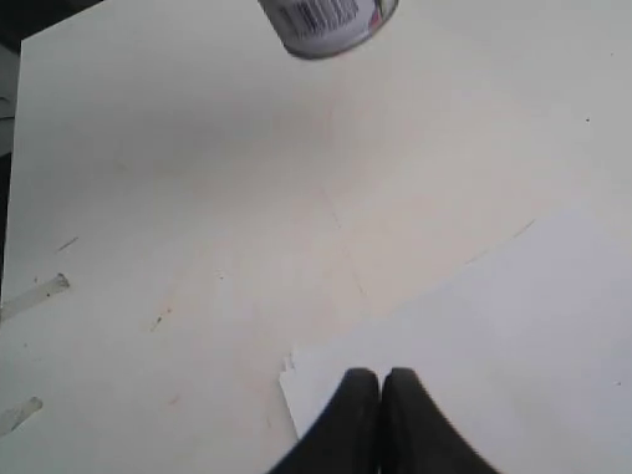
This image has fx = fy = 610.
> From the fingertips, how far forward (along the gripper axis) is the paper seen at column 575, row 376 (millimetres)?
Estimated 193 millimetres.
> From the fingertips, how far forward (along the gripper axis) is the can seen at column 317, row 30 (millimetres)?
Estimated 260 millimetres.
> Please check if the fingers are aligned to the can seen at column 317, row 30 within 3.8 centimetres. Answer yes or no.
no
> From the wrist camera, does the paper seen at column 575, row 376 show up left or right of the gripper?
Right, that's it.
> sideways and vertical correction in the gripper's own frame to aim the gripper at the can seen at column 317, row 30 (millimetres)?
It's 27 millimetres left and 80 millimetres up.
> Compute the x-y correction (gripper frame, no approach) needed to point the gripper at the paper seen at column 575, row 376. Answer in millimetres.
Go 112 millimetres right and 96 millimetres down.
